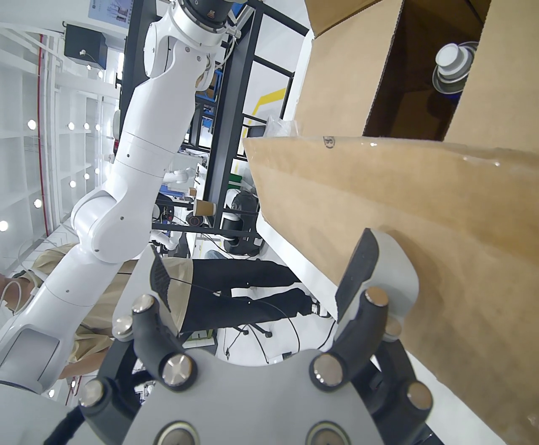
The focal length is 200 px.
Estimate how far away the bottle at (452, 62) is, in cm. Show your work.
Real size: about 3.6 cm
Edge pixels: (443, 93), (459, 44)
Size in the image = sqrt((459 - 443)^2 + (93 - 44)^2) = 52 px
Distance = focal length * real size / size in the image = 200 * 3.6 / 52 = 13.8 cm
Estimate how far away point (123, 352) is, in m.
0.071
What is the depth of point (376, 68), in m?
0.152
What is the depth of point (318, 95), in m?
0.217
